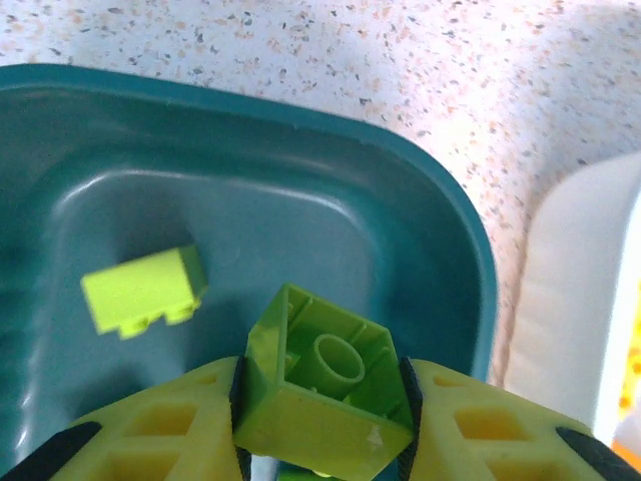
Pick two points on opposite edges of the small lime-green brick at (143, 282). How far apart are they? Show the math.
Physical span ≈ 2.1 cm
Endpoints: (137, 260), (155, 320)
Span in the image = sqrt((155 - 137)^2 + (320 - 260)^2) = 63 px
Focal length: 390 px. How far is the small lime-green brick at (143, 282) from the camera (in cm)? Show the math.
Distance = focal length * physical span / span in the image = 390 * 2.1 / 63 = 13.0 cm
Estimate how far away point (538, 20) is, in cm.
17.7
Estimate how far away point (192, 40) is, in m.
0.16
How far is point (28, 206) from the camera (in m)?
0.14
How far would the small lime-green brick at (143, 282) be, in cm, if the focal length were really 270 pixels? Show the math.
Distance = focal length * physical span / span in the image = 270 * 2.1 / 63 = 9.0 cm
